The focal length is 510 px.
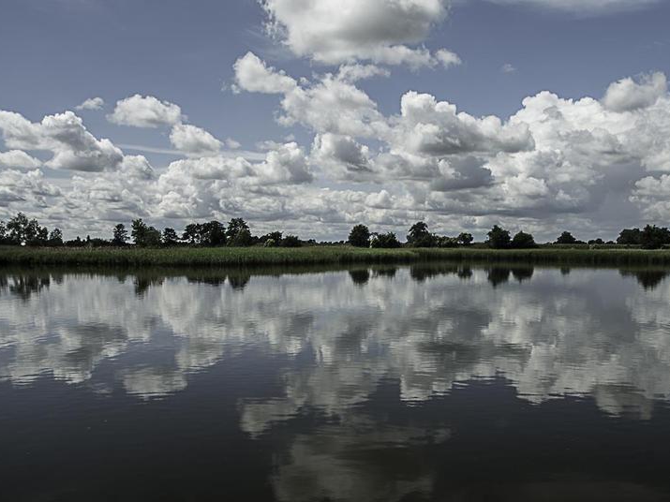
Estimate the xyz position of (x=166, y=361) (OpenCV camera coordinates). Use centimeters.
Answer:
(-568, 376, 1815)

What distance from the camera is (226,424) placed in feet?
38.9

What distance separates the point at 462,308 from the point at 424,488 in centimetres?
2289

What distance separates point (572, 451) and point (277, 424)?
6282mm

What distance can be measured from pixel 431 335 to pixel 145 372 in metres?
11.3

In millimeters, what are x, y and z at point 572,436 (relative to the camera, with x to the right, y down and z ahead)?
(5053, 3973, 10533)

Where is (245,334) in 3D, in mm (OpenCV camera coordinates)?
(-3772, 3626, 22643)

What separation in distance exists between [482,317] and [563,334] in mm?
5529

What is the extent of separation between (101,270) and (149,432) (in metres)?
66.9

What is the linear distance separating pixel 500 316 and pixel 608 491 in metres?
19.5

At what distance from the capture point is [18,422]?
41.0 feet

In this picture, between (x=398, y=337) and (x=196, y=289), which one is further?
(x=196, y=289)

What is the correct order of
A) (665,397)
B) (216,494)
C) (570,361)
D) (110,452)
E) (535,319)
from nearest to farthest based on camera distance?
(216,494) < (110,452) < (665,397) < (570,361) < (535,319)

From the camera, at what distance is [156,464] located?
393 inches

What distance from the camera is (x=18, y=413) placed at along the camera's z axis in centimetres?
1315

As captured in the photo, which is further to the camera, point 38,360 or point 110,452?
point 38,360

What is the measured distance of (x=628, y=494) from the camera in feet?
26.9

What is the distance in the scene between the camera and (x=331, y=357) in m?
18.1

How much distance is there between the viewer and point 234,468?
9.62 metres

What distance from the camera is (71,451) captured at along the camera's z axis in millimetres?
10762

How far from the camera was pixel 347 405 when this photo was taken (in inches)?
510

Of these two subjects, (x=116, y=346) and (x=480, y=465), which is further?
(x=116, y=346)

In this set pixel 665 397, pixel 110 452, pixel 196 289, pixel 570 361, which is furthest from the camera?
pixel 196 289
